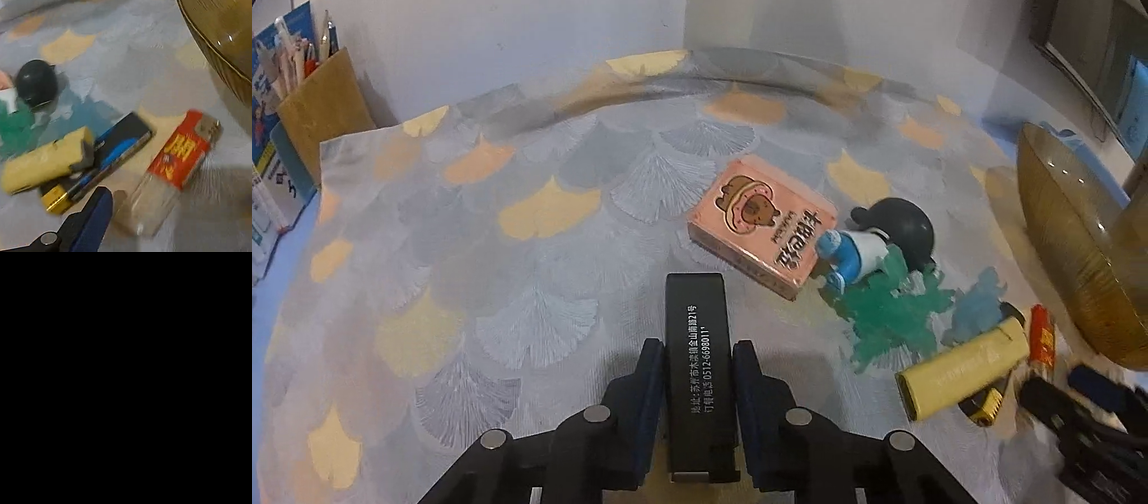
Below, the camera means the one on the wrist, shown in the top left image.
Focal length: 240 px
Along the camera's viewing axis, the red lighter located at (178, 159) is 0.122 m out.
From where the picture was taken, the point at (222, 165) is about 0.123 m away.
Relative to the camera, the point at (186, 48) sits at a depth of 0.184 m.
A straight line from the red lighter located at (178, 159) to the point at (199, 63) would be 0.085 m long.
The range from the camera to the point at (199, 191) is 0.119 m.
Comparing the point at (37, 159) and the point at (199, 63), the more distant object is the point at (199, 63).
